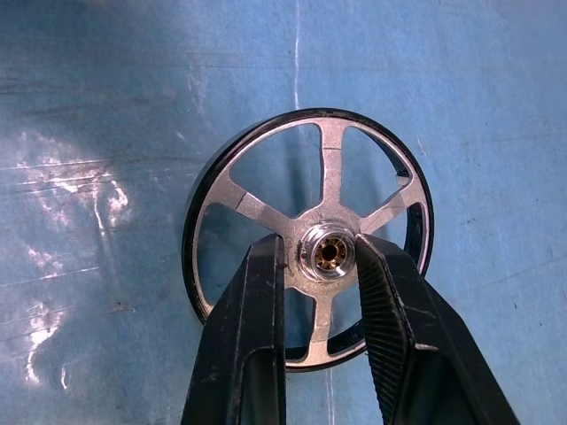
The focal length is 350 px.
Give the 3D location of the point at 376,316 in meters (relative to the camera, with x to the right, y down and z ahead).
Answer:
(0.021, 0.023, 0.077)

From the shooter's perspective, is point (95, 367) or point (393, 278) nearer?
point (393, 278)

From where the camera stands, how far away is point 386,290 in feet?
0.239

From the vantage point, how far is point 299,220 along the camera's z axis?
0.100 meters

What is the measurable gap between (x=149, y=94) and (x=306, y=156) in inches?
2.47

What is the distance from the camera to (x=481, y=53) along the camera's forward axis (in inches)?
8.30

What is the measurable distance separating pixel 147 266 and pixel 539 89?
0.272m

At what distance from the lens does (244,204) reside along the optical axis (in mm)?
98

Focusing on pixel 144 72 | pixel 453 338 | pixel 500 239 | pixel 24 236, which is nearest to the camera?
pixel 453 338

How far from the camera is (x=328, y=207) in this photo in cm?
10.2

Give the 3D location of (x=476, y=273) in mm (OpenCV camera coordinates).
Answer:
(104, 31, 184)

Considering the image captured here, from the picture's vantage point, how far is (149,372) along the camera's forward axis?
0.354 feet

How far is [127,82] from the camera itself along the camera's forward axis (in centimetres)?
11.5

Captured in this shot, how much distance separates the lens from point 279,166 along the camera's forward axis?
0.448ft

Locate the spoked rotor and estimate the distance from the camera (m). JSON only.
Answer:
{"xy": [322, 145], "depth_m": 0.099}

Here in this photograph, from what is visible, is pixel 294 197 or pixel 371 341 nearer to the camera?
pixel 371 341

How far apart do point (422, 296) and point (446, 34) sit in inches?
7.30
